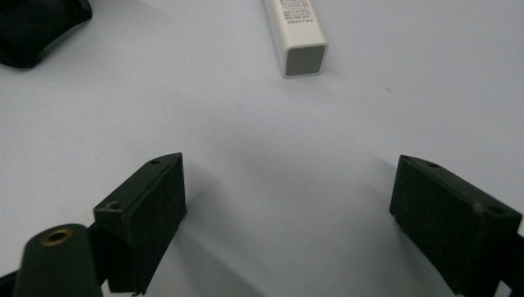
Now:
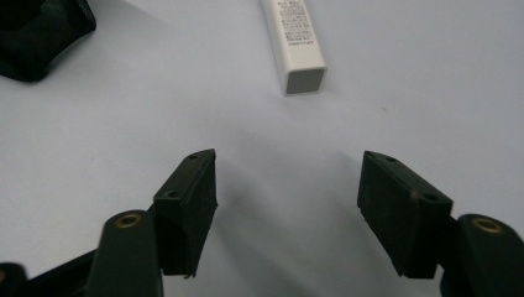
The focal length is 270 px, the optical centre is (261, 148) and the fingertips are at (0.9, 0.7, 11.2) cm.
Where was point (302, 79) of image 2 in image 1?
[302, 59]
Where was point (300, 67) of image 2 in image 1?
[300, 44]
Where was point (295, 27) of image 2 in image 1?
[294, 6]
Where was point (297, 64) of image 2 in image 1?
[296, 41]
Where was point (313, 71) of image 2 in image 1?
[313, 48]
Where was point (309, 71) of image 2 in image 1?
[309, 48]
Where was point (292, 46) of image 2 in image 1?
[290, 24]
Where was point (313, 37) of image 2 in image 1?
[312, 16]
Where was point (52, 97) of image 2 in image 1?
[44, 83]
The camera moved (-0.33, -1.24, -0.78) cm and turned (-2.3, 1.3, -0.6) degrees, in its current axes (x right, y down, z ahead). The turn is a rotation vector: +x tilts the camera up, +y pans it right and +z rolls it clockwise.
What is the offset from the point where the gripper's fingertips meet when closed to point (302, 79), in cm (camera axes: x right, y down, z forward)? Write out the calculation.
Match in image 1: (302, 59)
Lens distortion: small
Without the rotation = (302, 59) rotated by (2.3, -1.3, 0.6) degrees = (297, 48)
Disparity in y = 48 − 79 = -31 px
Pixels from centre = 48 − 148 = -100 px
Depth = (focal length × move down − pixels from centre × move ahead) ÷ disparity = (270 × (-1.24) − (-100) × (-0.78)) ÷ (-31) = (-334.8 − 78) ÷ (-31) = -412.8 ÷ (-31) = 13.3 cm
Right of the camera = (x − centre x) × depth ÷ focal length = (302 − 261) × 13.3 ÷ 270 = 2.0 cm
Down from the camera = (y − centre y) × depth ÷ focal length = (79 − 148) × 13.3 ÷ 270 = -3.4 cm
Offset = (right, down, depth) − fingertips = (2.0, -3.4, 13.3) − (0.9, 0.7, 11.2) = (1.1, -4.1, 2.1) cm
Is that point where the fingertips would close? no
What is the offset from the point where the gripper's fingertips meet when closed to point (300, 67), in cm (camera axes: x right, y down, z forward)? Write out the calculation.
Match in image 1: (300, 44)
Lens distortion: small
Without the rotation = (300, 44) rotated by (2.3, -1.3, 0.6) degrees = (296, 32)
Disparity in y = 32 − 67 = -35 px
Pixels from centre = 32 − 148 = -116 px
Depth = (focal length × move down − pixels from centre × move ahead) ÷ disparity = (270 × (-1.24) − (-116) × (-0.78)) ÷ (-35) = (-334.8 − 90.48) ÷ (-35) = -425.28 ÷ (-35) = 12.2 cm
Right of the camera = (x − centre x) × depth ÷ focal length = (300 − 261) × 12.2 ÷ 270 = 1.8 cm
Down from the camera = (y − centre y) × depth ÷ focal length = (67 − 148) × 12.2 ÷ 270 = -3.7 cm
Offset = (right, down, depth) − fingertips = (1.8, -3.7, 12.2) − (0.9, 0.7, 11.2) = (0.9, -4.4, 1.0) cm
Is that point where the fingertips would close? no
